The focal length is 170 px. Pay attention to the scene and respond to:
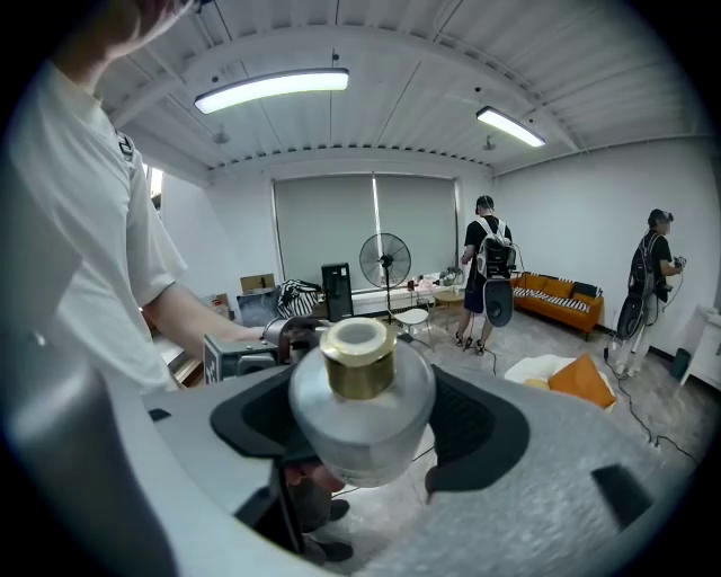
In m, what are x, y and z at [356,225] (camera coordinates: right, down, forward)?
(-0.126, -1.039, 2.961)

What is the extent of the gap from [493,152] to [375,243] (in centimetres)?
296.9

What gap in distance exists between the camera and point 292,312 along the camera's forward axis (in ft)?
8.116

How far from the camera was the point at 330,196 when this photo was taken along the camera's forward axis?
278.6 cm

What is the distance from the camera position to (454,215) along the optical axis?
10.675 ft

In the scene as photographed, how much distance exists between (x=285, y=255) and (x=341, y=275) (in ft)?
3.997

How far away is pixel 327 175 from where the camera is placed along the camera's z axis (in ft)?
8.755

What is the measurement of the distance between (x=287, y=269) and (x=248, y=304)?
3.313ft

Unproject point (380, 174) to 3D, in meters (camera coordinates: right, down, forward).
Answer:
(0.309, -2.040, 2.838)

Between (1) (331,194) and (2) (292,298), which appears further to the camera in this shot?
(1) (331,194)

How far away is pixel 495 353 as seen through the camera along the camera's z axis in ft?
5.474

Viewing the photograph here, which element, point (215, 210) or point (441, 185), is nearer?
point (215, 210)

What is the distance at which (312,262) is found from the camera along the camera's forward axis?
2950 mm

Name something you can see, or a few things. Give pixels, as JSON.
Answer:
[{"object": "gold collar", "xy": [361, 366]}, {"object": "container", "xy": [361, 407]}]

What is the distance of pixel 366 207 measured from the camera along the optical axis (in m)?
2.930

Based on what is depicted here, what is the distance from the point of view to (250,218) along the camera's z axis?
2.470 metres

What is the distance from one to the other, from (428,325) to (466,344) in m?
0.784
